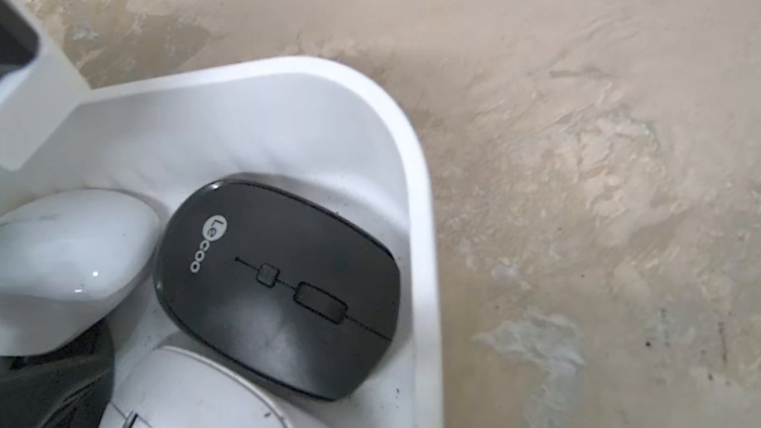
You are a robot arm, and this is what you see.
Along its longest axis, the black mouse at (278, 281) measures 0.091 meters.
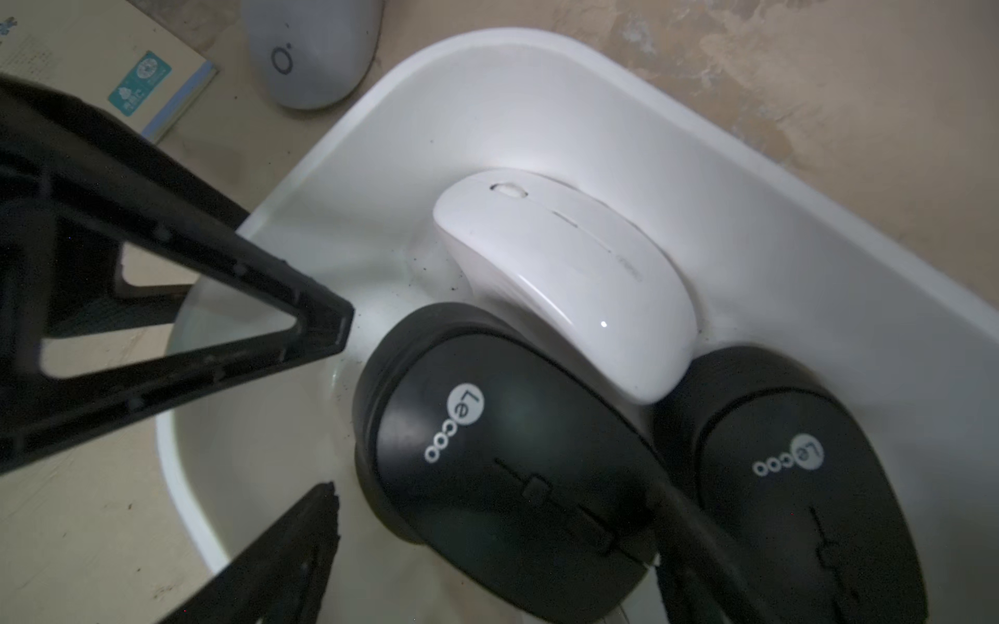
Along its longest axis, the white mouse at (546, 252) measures 0.102 meters.
